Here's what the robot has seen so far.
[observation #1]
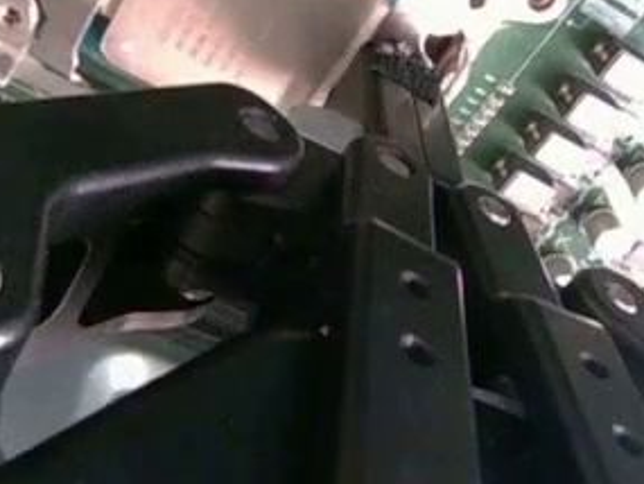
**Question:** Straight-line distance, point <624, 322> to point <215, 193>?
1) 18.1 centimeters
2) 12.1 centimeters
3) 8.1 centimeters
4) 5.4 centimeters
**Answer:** 4)

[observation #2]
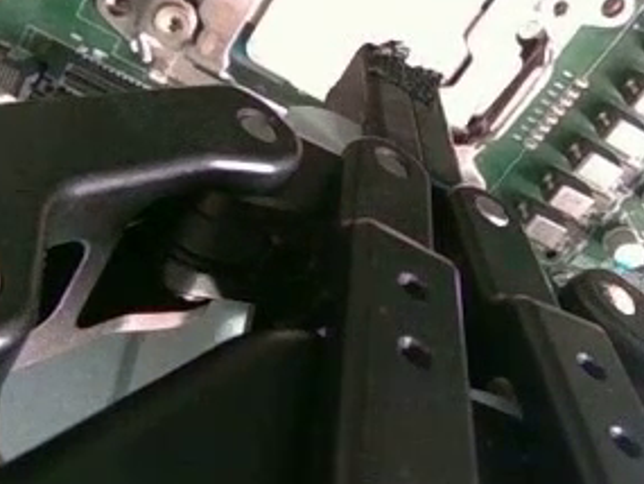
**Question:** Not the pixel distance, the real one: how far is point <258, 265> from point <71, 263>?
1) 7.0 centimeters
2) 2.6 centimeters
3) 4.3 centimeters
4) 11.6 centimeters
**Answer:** 2)

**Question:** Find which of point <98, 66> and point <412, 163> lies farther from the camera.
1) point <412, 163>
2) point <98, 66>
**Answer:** 2)

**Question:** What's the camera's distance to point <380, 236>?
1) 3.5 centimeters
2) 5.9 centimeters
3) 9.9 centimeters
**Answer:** 3)

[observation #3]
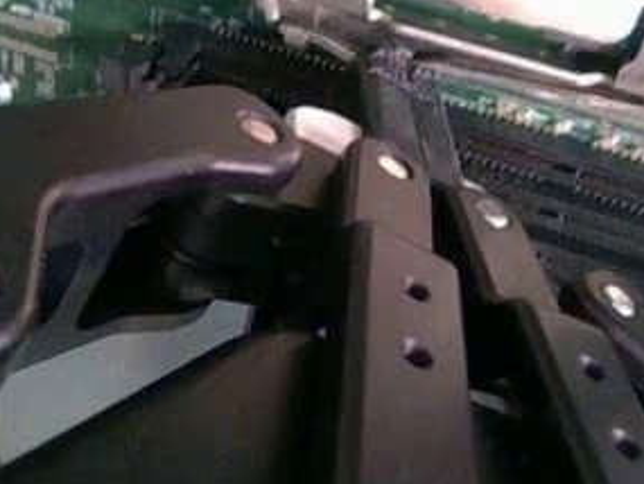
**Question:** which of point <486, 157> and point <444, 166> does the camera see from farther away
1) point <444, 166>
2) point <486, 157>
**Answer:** 2)

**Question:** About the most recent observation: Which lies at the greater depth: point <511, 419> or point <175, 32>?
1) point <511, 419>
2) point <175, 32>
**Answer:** 2)

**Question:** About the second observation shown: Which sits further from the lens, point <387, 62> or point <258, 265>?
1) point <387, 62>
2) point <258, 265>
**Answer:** 1)

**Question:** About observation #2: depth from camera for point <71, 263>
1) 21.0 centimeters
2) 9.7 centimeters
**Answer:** 2)

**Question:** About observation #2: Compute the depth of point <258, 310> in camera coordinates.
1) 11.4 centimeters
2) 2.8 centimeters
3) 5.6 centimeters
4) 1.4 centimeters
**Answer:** 1)

